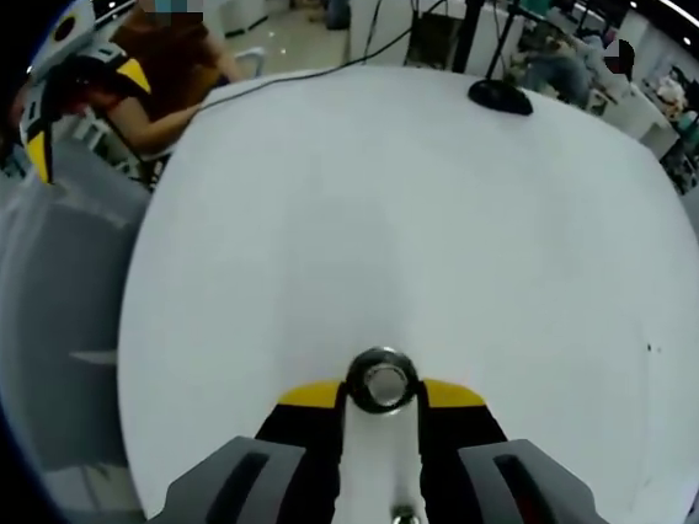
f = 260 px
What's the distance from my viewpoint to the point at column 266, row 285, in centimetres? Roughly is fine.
19 cm
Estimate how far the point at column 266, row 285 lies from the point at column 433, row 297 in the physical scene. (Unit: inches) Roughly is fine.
5 in
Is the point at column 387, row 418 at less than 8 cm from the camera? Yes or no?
No
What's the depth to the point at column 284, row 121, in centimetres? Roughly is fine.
28 cm
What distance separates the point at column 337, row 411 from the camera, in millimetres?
77 mm
